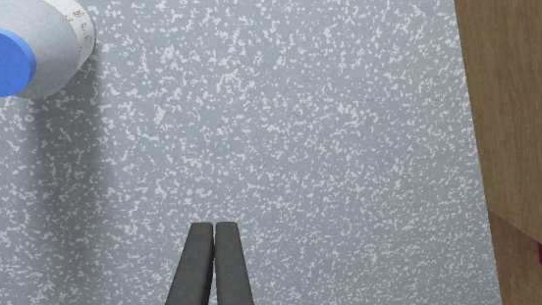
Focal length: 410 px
Question: does the gripper need to shift left to line up with the bottle
(A) No (B) Yes
Answer: (B)

Question: The surface at (x=351, y=111), left or right of the fingertips, and how much?
(A) left: 12.7 centimetres (B) right: 12.7 centimetres
Answer: (B)

Question: The surface at (x=437, y=170): nearer than 24 centimetres to the end effector's fingertips?
(A) No (B) Yes
Answer: (A)

Question: I need to know whether the surface at (x=27, y=124) is less than 50 centimetres from the hand's fingertips.
(A) Yes (B) No
Answer: (A)

Question: How far does the hand need to go straight ahead to be even with the bottle?
(A) 6.3 centimetres (B) 8.9 centimetres
Answer: (B)

Question: tcp to the surface at (x=351, y=111) along the approach axis, how far
(A) 40.5 centimetres (B) 61.4 centimetres (C) 26.7 centimetres
Answer: (C)

